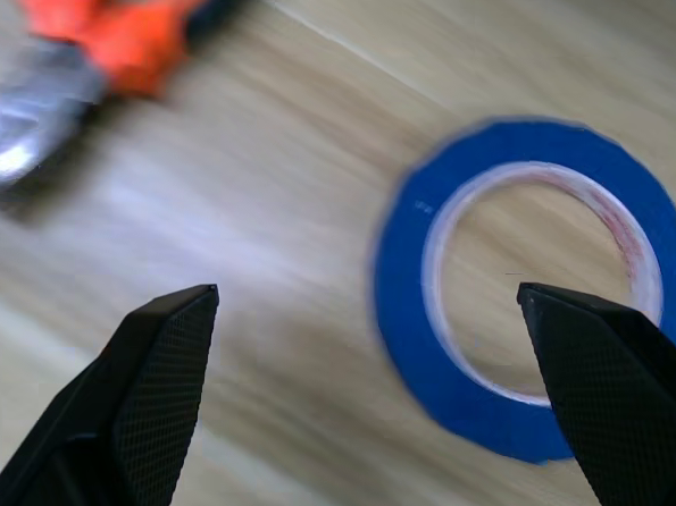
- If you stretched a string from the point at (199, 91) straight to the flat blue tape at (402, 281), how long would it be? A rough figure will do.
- 0.10 m
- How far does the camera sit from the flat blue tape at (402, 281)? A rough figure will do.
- 0.16 m
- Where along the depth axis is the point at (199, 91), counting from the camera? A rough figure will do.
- 0.15 m
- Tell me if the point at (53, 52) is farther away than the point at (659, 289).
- no
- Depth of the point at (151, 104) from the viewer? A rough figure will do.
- 0.15 m
